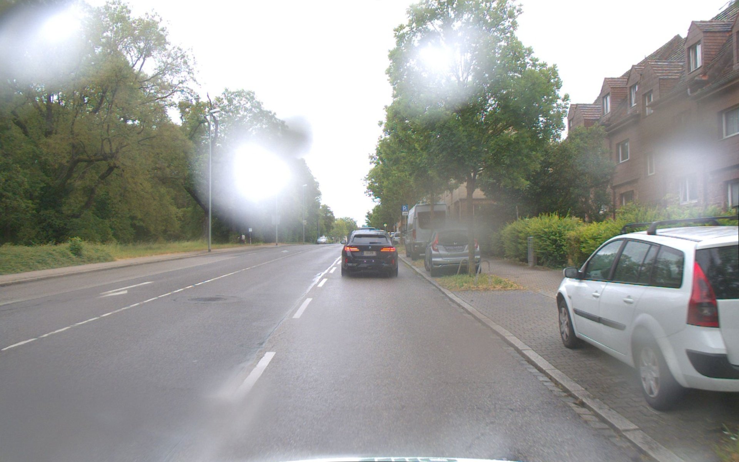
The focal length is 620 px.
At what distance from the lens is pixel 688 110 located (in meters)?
26.8

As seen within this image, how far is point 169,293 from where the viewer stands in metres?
14.1

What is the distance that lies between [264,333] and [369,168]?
161ft

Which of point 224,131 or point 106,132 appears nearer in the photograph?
point 106,132

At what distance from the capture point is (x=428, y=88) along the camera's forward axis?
1862cm

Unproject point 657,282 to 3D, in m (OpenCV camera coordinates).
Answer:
(2.42, 0.45, 5.33)

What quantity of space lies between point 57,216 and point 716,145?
1718 inches

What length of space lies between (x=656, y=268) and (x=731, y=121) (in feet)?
73.3

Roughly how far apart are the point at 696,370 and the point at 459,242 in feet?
50.1

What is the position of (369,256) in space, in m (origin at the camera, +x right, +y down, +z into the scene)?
(-0.20, 0.89, 19.60)

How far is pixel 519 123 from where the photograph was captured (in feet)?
55.2

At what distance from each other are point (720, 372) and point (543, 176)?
25174 mm

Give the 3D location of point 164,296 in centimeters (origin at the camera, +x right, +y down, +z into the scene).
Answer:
(-465, 145, 1371)

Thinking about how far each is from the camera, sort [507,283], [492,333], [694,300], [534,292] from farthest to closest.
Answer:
[507,283]
[534,292]
[492,333]
[694,300]

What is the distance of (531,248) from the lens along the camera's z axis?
22415mm

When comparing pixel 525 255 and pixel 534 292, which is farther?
pixel 525 255

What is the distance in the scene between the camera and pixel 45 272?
23.5m

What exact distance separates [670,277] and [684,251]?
15.8 inches

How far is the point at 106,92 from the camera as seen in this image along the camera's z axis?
166 ft

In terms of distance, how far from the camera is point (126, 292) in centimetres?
1498

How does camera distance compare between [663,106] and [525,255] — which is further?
[663,106]

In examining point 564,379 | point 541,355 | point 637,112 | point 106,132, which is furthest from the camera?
point 106,132

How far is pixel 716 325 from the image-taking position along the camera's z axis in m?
4.69
